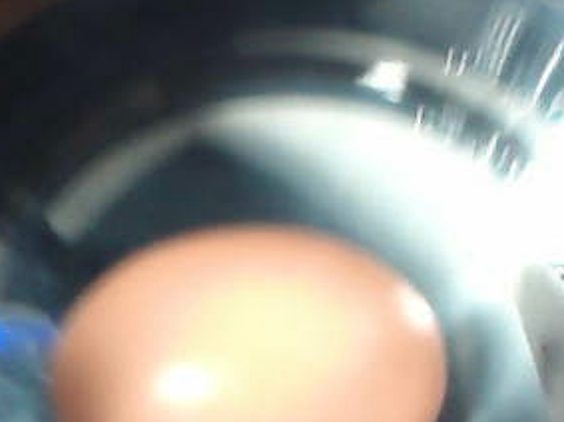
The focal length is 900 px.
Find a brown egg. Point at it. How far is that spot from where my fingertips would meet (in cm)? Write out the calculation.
Where the fingertips would meet: pixel (216, 278), depth ≈ 13.4 cm
Brown egg: pixel (256, 367), depth ≈ 10.7 cm
Forward = object depth − fingertip depth = 10.7 − 13.4 = -2.7 cm
Right of the fingertips ≈ 0.5 cm
Down from the fingertips ≈ 0.5 cm
Straight-line distance = √(forward² + right² + down²) = √((-2.7)² + 0.5² + 0.5²) = 2.8 cm
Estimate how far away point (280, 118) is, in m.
0.21
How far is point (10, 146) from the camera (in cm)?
18.4
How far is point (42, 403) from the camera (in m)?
0.17
